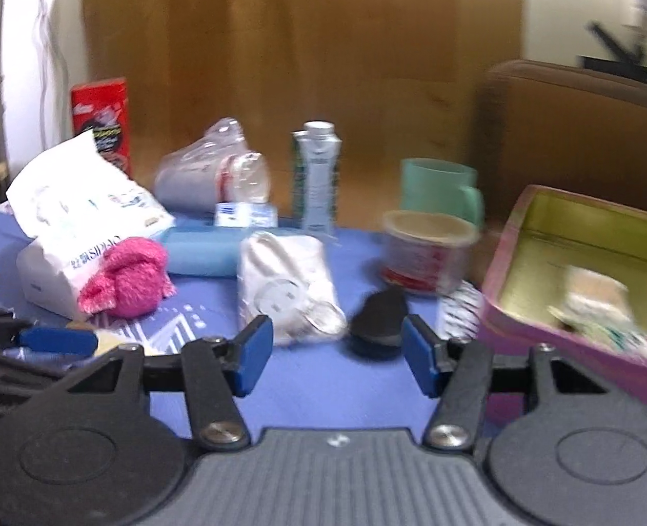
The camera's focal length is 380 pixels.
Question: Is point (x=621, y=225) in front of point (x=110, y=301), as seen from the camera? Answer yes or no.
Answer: no

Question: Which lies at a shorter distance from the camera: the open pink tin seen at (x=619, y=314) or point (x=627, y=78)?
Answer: the open pink tin seen at (x=619, y=314)

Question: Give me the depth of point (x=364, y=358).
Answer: approx. 25 cm

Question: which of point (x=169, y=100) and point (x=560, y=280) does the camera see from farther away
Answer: point (x=169, y=100)

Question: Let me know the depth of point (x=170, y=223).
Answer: approx. 36 cm

